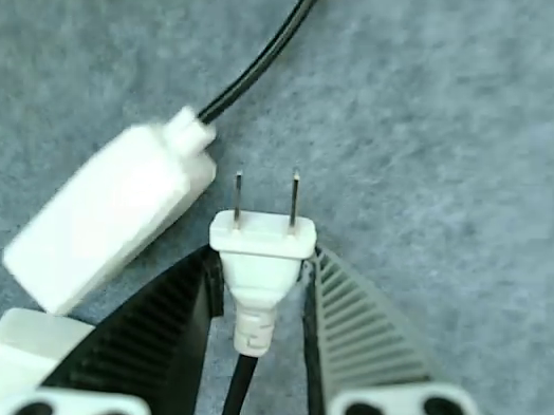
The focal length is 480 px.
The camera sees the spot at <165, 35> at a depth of 11.6 centimeters.
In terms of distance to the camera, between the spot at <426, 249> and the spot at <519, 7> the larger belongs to the spot at <426, 249>.
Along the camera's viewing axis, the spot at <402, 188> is 13.2 centimeters out.
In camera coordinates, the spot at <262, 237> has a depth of 11.9 centimeters.
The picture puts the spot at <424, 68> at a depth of 11.7 centimeters.
